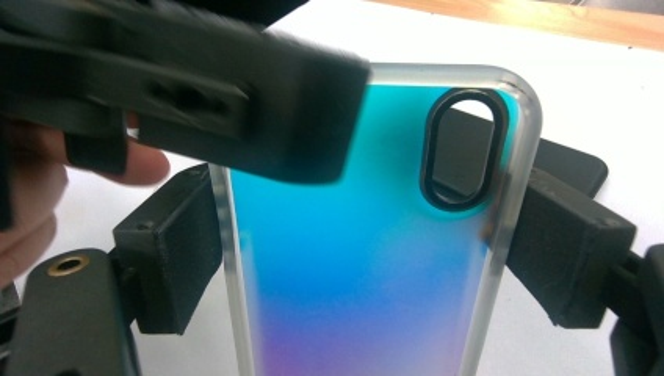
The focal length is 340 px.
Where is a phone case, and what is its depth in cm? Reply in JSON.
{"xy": [365, 259], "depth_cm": 8.6}
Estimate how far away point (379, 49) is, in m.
0.385
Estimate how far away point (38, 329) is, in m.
0.050
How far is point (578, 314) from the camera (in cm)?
7.3
